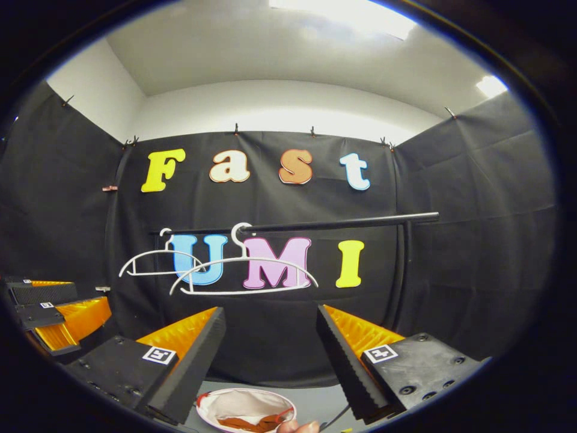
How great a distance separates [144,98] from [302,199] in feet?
7.255

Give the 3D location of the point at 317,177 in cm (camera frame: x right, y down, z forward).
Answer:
(16.5, -24.9, 106.8)

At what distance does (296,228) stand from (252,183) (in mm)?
699

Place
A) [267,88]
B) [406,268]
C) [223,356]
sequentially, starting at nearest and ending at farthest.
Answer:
[406,268]
[223,356]
[267,88]

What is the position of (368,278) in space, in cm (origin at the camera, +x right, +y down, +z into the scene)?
(45.8, 38.5, 96.6)

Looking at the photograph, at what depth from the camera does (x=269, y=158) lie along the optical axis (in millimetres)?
1066

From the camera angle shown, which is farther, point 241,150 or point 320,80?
point 320,80

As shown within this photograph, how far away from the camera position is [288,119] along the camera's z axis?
1.447 metres

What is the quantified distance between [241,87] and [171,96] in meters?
0.754

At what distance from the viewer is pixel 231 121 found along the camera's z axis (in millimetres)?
1374

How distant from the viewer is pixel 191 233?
52.8 centimetres

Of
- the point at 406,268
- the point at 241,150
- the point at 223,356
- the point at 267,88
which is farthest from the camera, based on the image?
the point at 267,88

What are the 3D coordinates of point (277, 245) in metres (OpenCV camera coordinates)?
(-0.051, 0.165, 0.948)

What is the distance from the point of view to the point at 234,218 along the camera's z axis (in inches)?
37.52

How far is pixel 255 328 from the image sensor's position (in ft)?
2.629

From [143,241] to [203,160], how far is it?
636mm

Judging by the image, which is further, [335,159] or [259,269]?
[335,159]

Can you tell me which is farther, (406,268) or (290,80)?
(290,80)

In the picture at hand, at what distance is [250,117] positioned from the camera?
141.1 cm

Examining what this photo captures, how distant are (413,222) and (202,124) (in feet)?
5.436

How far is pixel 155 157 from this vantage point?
37.22 inches

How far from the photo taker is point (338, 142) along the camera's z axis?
1168mm

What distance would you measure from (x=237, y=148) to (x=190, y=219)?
541 mm
